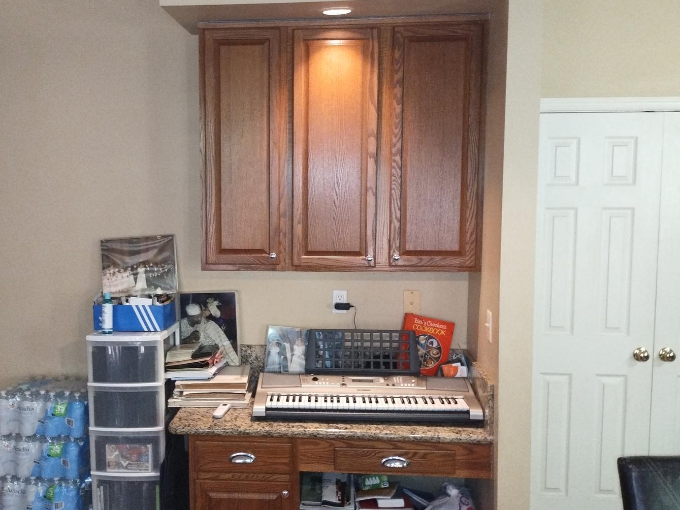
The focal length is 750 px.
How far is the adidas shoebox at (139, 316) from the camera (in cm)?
356.8
